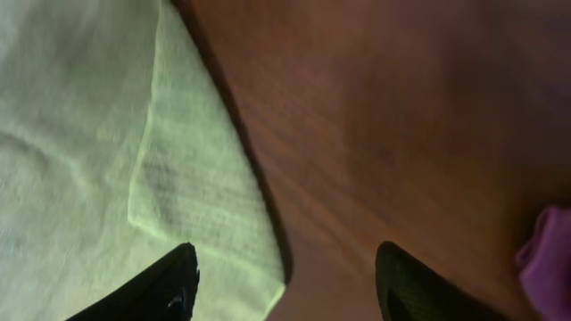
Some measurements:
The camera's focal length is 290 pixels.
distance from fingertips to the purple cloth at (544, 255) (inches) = 10.5
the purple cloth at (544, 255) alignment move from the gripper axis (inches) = right: 8.6, down: 4.0
